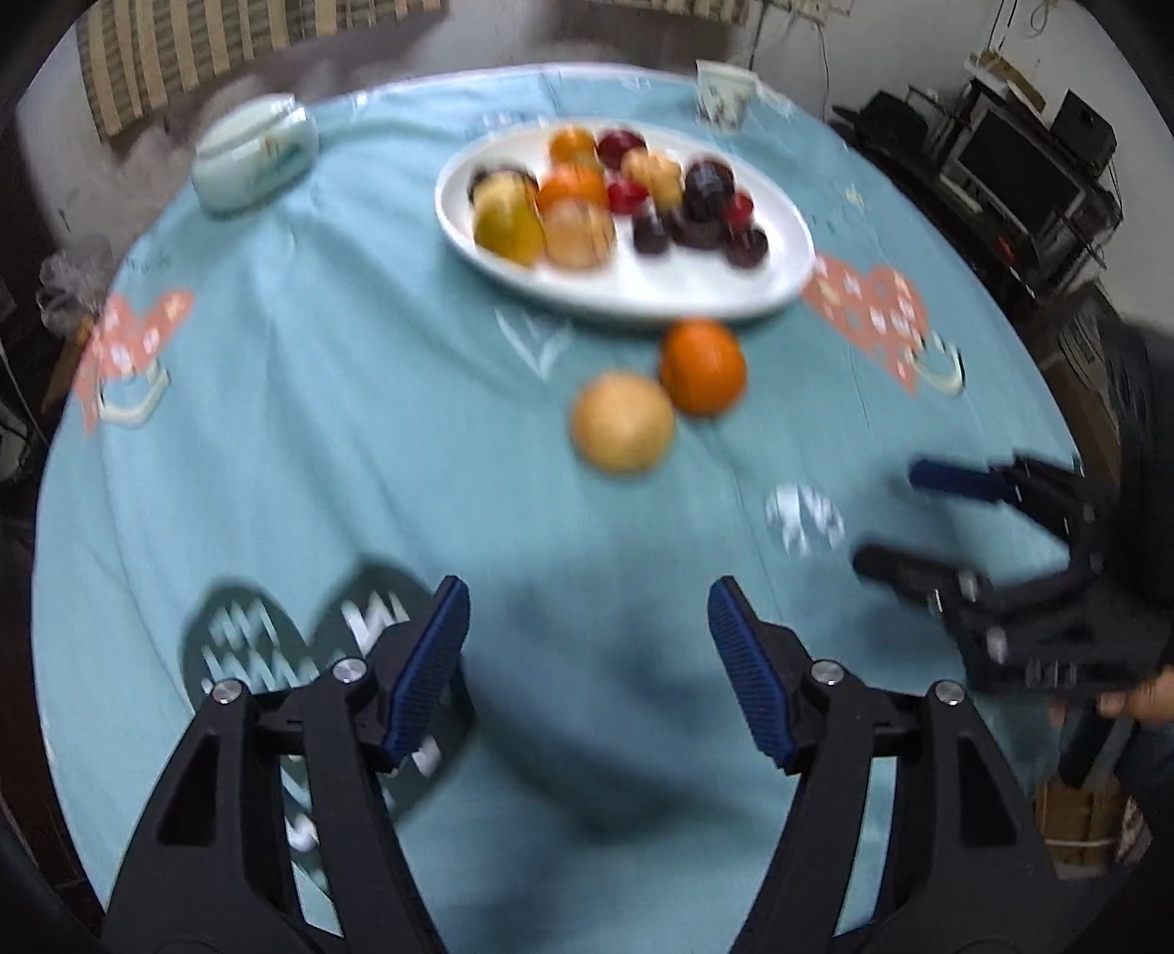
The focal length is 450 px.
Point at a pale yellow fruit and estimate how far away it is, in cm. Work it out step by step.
Location: (622, 431)
Opposite edges: (569, 422), (676, 422)
Size in the image = 676 - 569 = 107 px
Actual size ≈ 4.6 cm
Depth = focal length · actual size / size in the image = 450 · 4.6 / 107 = 19.3 cm
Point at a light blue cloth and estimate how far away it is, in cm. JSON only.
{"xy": [367, 412], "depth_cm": 19.7}
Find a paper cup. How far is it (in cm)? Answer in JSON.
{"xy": [723, 92], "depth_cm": 34.4}
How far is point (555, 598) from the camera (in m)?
0.172
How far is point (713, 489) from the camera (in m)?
0.201
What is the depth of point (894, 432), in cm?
23.2
